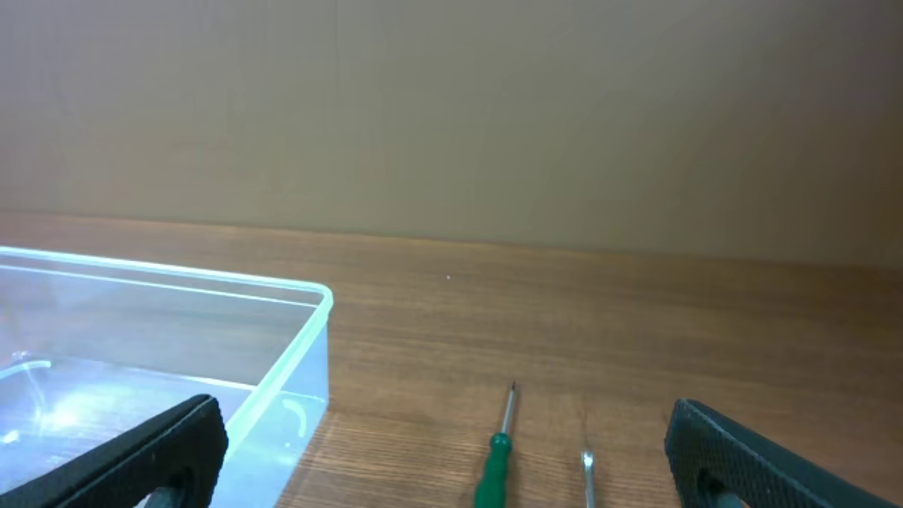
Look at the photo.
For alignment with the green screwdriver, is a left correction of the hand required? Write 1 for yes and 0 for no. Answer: 0
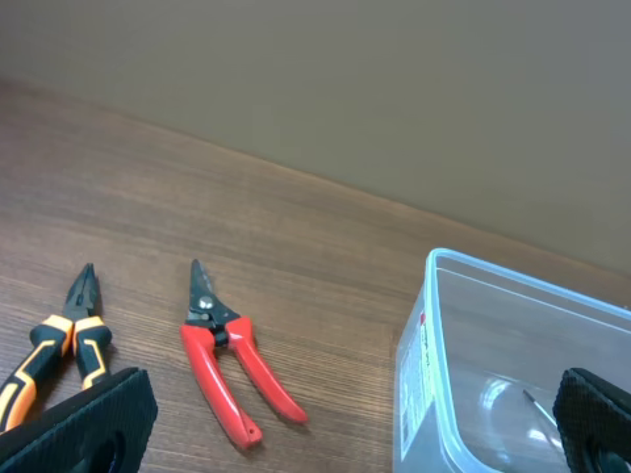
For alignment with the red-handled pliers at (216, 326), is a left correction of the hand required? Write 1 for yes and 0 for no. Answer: 1
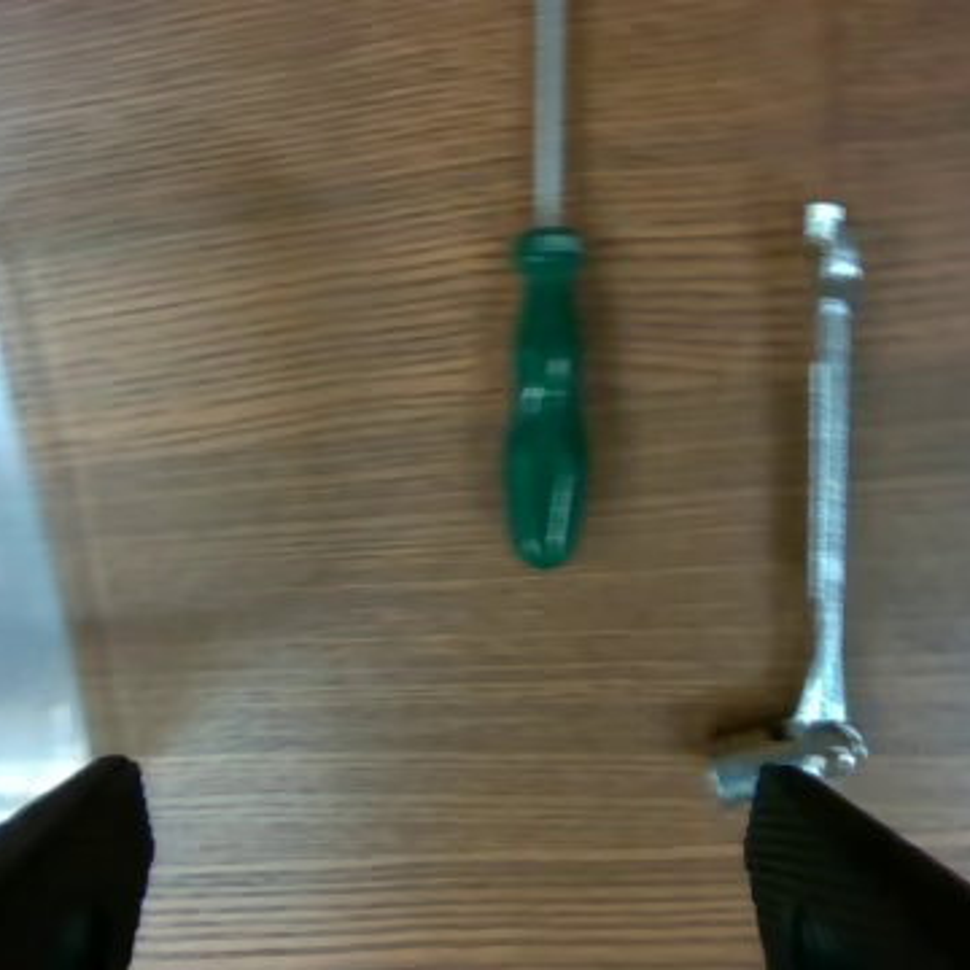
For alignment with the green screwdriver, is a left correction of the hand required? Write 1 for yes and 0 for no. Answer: 0
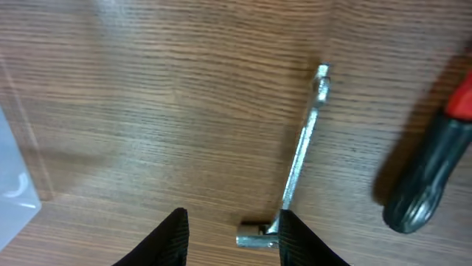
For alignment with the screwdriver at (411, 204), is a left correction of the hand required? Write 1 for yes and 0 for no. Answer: 0
